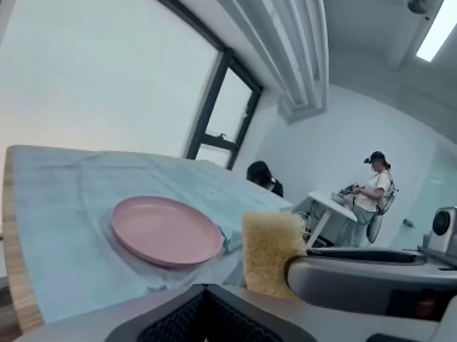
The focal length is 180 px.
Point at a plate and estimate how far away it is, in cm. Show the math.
Location: (168, 232)
Opposite edges: (111, 219), (222, 247)
Span in the image = sqrt((222 - 111)^2 + (247 - 219)^2) = 114 px
True span: about 24.1 cm
Distance = focal length * true span / span in the image = 180 * 24.1 / 114 = 38.1 cm
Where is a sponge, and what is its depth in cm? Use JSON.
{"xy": [273, 253], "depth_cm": 11.1}
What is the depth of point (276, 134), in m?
2.479
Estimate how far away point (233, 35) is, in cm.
116.2
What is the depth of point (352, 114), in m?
2.161
